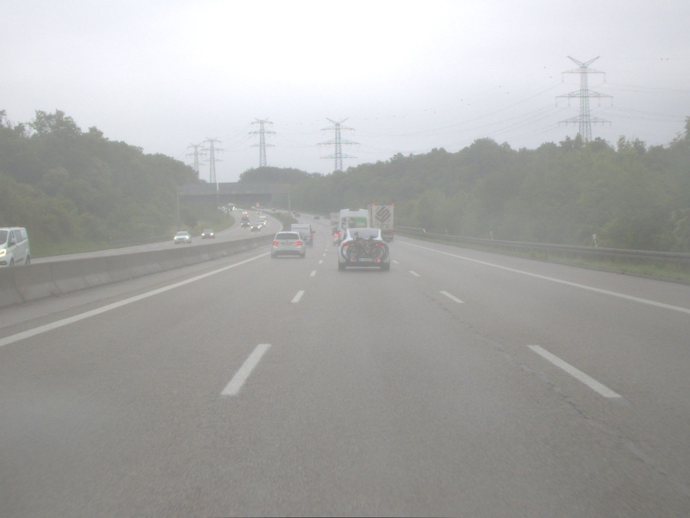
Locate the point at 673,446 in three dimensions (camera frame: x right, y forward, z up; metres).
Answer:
(2.31, 10.44, -1.31)

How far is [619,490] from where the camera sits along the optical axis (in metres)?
8.84

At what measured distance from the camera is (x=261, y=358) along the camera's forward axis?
17454 mm

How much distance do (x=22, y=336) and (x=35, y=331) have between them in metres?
0.89

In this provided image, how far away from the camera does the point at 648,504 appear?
8.43 m

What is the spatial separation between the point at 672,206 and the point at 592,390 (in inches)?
2062

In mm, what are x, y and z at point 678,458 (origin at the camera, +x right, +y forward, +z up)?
(2254, 10027, -1339)

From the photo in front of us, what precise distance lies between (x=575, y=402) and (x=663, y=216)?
53.3 meters

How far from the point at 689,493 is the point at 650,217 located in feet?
198

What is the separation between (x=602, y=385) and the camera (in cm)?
1464

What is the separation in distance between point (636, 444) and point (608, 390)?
340cm

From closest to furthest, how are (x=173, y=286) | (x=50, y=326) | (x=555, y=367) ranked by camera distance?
(x=555, y=367), (x=50, y=326), (x=173, y=286)

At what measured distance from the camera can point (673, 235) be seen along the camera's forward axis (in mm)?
63048

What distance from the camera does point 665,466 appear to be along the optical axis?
965cm

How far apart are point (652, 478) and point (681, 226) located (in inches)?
2203

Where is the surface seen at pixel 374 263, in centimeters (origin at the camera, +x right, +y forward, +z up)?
(106, 5220, -16)

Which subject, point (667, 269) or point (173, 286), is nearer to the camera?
point (173, 286)

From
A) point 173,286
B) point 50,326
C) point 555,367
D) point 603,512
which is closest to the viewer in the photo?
point 603,512

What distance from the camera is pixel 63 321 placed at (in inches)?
958

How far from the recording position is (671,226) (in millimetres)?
64046

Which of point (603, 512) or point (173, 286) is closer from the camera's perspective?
point (603, 512)

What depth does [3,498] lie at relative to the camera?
8385 mm
